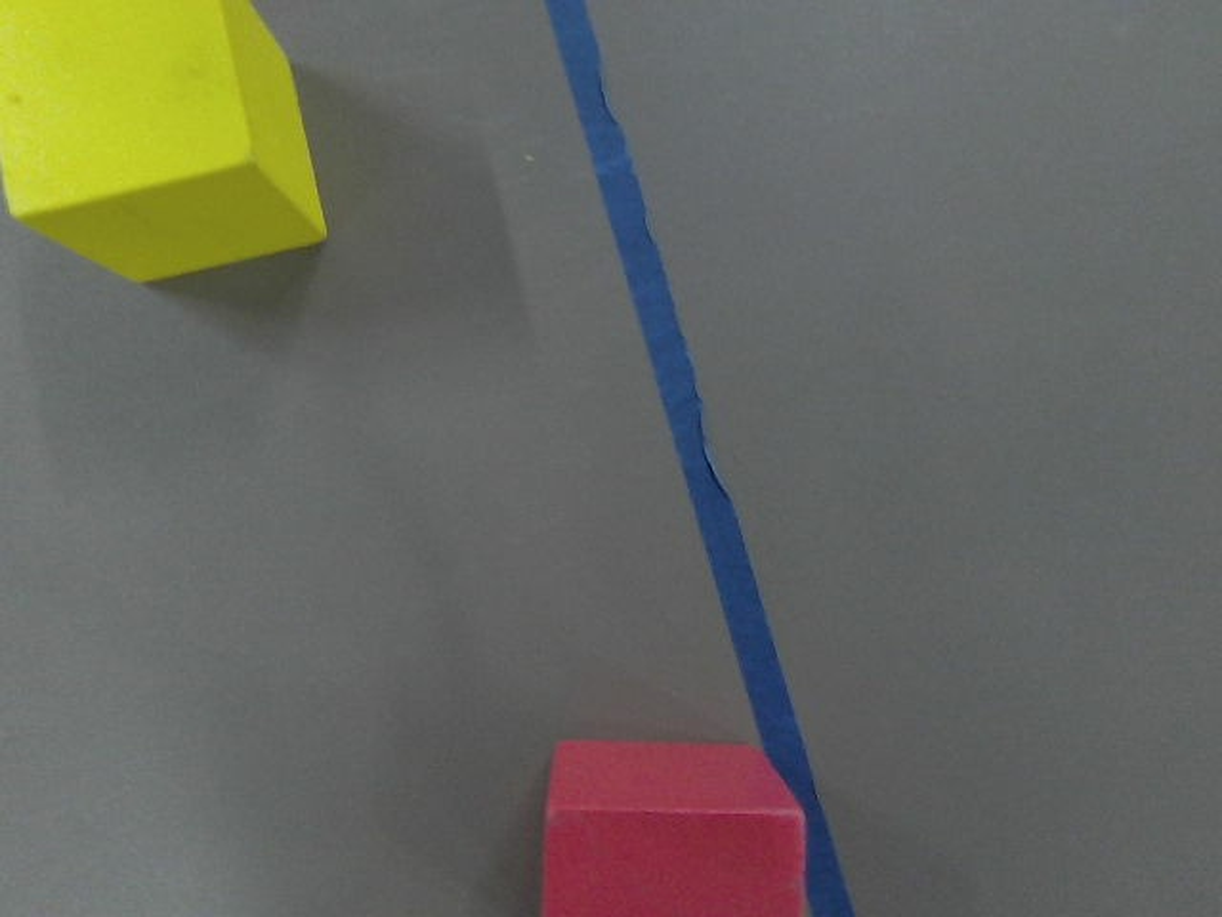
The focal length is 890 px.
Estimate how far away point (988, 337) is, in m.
0.231
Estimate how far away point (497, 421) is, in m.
0.227
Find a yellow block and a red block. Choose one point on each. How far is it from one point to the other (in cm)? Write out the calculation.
Yellow block: at (155, 151), depth: about 17.5 cm
Red block: at (659, 830), depth: about 17.0 cm
Gap across the image: about 16.5 cm
Depth gap = 17.5 - 17.0 = 0.5 cm
Distance = sqrt(gap across the image^2 + depth gap^2) = sqrt(16.5^2 + 0.5^2) = 16.5 cm
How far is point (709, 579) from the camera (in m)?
0.227
